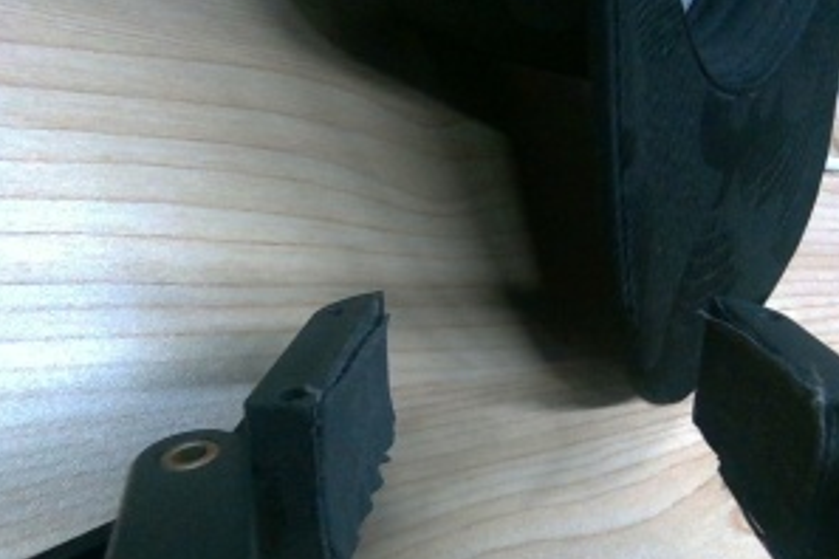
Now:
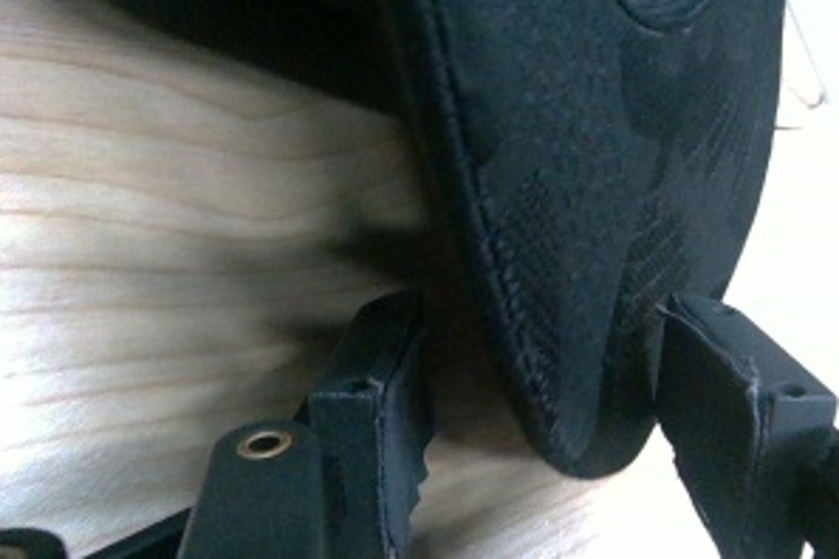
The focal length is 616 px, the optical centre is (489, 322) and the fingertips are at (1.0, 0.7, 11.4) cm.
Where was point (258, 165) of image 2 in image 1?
[430, 159]
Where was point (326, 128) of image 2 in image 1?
[474, 140]
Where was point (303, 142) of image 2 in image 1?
[457, 147]
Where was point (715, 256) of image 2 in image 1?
[759, 271]
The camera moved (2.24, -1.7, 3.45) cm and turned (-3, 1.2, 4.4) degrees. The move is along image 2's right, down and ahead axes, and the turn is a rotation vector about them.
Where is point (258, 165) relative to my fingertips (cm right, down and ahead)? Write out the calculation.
In image 1: (430, 159)
Lens distortion: small
With the camera's turn undone = (430, 159) rotated by (3, -1.2, -4.4) degrees = (402, 129)
Disparity in x = 402 - 258 = 144 px
Pixels from centre = 402 - 489 = -87 px
Depth = (focal length × move right - pixels from centre × move ahead) / disparity = (616 × 2.24 - (-87) × 3.45) / 144 = (1379.84 - (-300.15)) / 144 = 1679.99 / 144 = 11.7 cm
Right of the camera = (x - centre x) × depth / focal length = (258 - 489) × 11.7 / 616 = -4.4 cm
Down from the camera = (y - centre y) × depth / focal length = (165 - 322) × 11.7 / 616 = -3.0 cm
From the fingertips = (right, down, depth) - fingertips = (-4.4, -3.0, 11.7) - (1.0, 0.7, 11.4) = (-5.4, -3.7, 0.3) cm
Would closing now pinch that exact spot? no
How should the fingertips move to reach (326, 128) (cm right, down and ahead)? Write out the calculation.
In image 1: (474, 140)
Lens distortion: small
With the camera's turn undone = (474, 140) rotated by (3, -1.2, -4.4) degrees = (445, 106)
Disparity in x = 445 - 326 = 119 px
Pixels from centre = 445 - 489 = -44 px
Depth = (focal length × move right - pixels from centre × move ahead) / disparity = (616 × 2.24 - (-44) × 3.45) / 119 = (1379.84 - (-151.8)) / 119 = 1531.64 / 119 = 12.9 cm
Right of the camera = (x - centre x) × depth / focal length = (326 - 489) × 12.9 / 616 = -3.4 cm
Down from the camera = (y - centre y) × depth / focal length = (128 - 322) × 12.9 / 616 = -4.1 cm
From the fingertips = (right, down, depth) - fingertips = (-3.4, -4.1, 12.9) - (1.0, 0.7, 11.4) = (-4.4, -4.8, 1.5) cm
Would closing now pinch that exact spot? no
